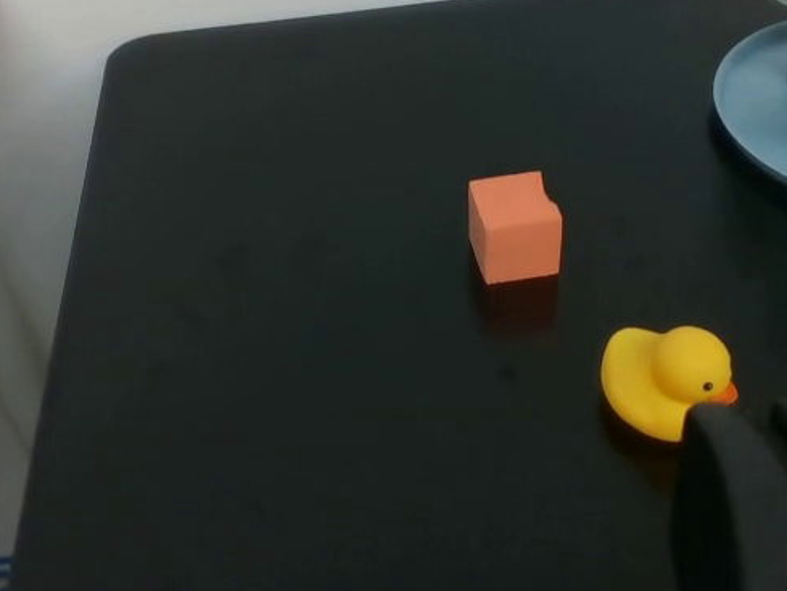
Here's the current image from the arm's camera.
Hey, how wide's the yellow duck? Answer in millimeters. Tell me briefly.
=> Looks like 52 mm.
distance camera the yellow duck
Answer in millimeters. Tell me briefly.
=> The depth is 412 mm.
